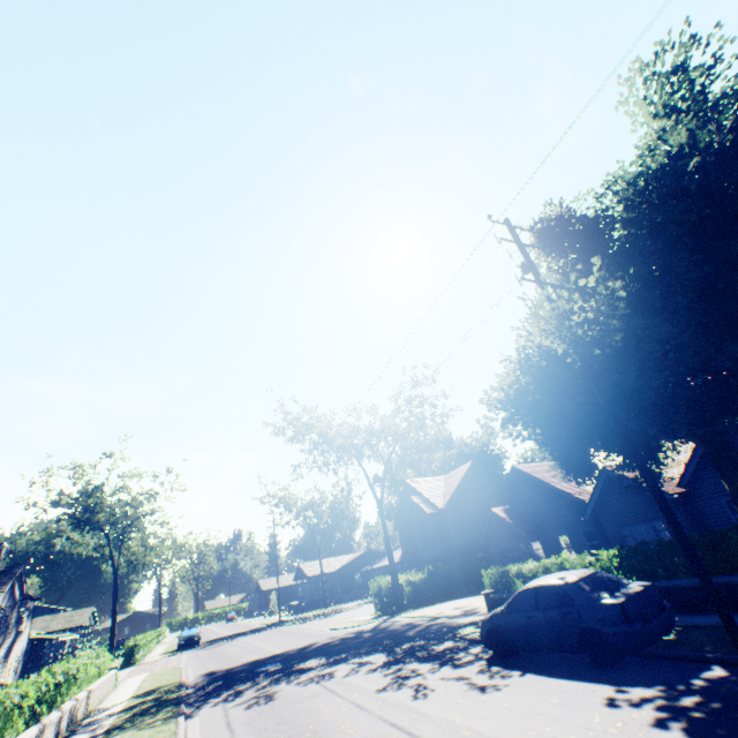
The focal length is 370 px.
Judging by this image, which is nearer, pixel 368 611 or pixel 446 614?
pixel 446 614

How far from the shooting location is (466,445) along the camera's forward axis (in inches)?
3039

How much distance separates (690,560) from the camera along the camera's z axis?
757 centimetres

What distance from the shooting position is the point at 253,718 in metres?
9.42

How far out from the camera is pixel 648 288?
9133 mm

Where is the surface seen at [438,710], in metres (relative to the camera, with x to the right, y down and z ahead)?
(1.38, 6.79, 7.32)

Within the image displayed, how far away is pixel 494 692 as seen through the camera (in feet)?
25.1

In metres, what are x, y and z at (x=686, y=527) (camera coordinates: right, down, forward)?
(15.07, 7.52, 17.50)

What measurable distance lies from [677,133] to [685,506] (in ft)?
56.2

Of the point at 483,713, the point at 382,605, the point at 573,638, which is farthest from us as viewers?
the point at 382,605

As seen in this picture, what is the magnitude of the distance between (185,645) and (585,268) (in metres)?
42.9

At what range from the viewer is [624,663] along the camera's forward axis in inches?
304

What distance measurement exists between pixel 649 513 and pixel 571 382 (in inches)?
473

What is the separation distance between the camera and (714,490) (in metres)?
17.4

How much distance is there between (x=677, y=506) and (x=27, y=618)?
2083 inches

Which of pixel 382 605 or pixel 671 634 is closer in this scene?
pixel 671 634

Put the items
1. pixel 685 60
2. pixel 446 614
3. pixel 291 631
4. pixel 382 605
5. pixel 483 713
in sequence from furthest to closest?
pixel 291 631
pixel 382 605
pixel 446 614
pixel 685 60
pixel 483 713

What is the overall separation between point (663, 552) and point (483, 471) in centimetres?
2985

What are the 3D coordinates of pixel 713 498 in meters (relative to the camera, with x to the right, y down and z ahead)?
(16.30, 6.14, 17.47)

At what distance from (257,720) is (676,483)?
20.5 meters

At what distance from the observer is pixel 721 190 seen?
7.93 meters

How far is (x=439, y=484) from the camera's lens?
135 feet

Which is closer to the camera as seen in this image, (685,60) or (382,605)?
(685,60)
